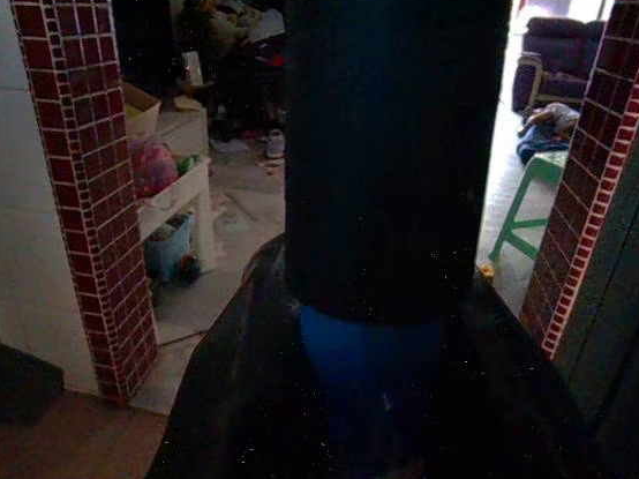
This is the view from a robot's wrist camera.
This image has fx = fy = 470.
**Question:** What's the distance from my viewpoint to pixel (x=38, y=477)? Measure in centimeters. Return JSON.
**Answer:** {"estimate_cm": 93.1}

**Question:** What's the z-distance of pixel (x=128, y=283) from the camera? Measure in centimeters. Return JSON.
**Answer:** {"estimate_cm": 102.8}

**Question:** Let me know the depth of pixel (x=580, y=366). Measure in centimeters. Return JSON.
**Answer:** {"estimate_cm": 83.2}

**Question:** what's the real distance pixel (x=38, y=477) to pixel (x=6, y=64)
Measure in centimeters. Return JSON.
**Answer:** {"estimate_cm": 77.6}

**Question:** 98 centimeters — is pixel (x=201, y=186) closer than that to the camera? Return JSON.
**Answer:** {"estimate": false}

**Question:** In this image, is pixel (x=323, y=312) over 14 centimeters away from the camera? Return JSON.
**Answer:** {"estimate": false}

